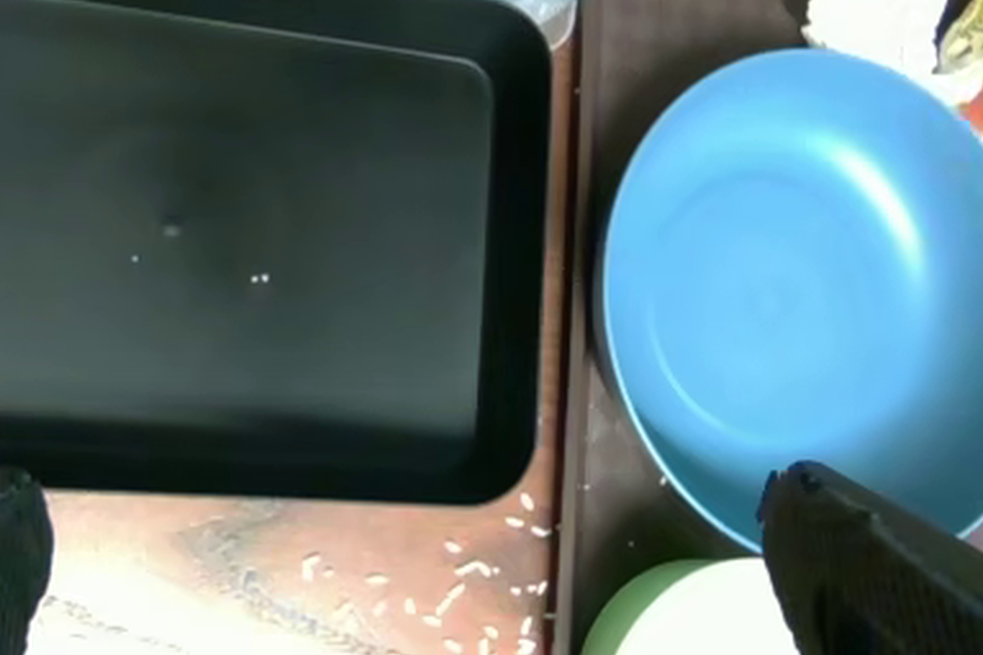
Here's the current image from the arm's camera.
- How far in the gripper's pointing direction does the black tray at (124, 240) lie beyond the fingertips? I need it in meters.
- 0.203m
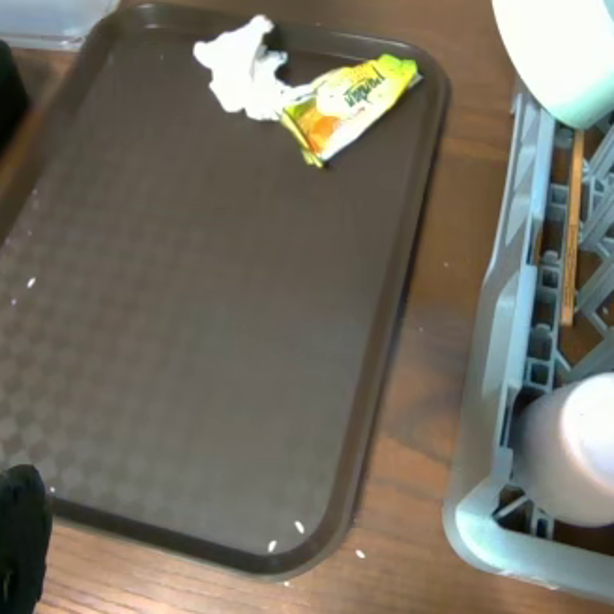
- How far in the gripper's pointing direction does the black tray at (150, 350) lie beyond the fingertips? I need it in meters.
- 0.270m
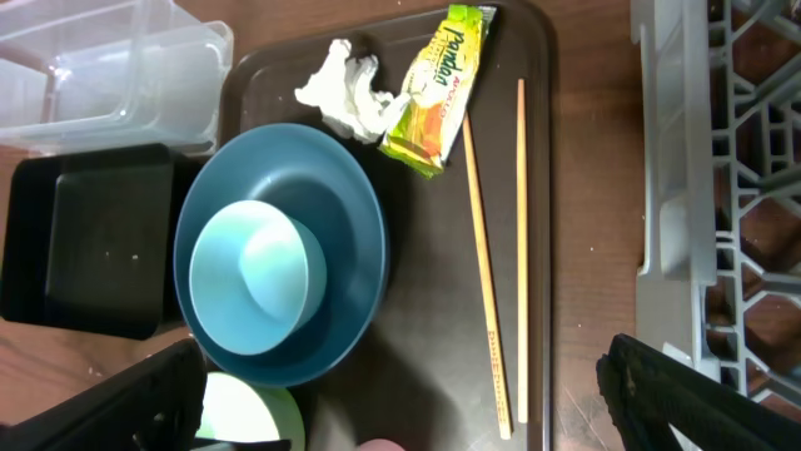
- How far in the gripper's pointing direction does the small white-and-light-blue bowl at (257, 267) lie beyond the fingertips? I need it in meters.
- 0.246m
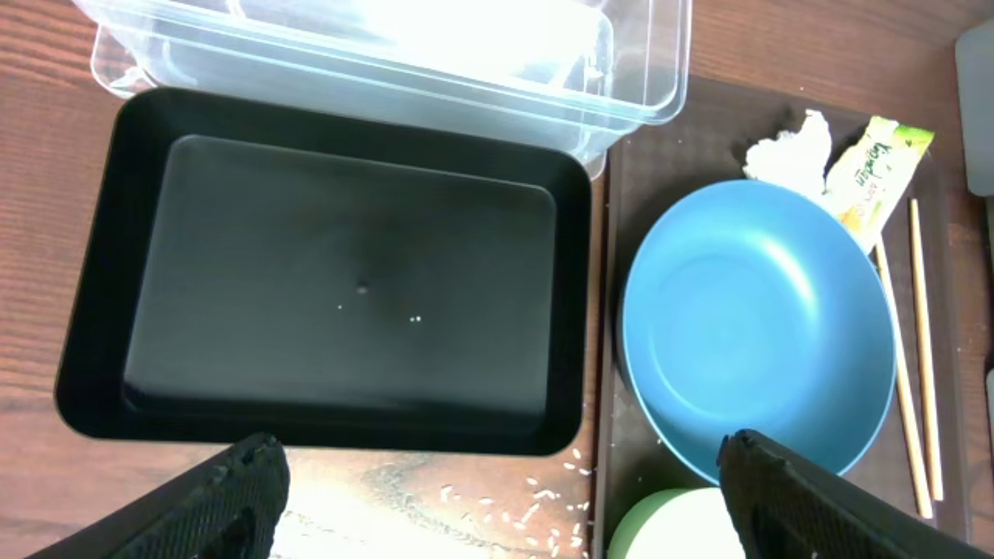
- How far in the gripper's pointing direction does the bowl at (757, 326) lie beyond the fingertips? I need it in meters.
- 0.246m
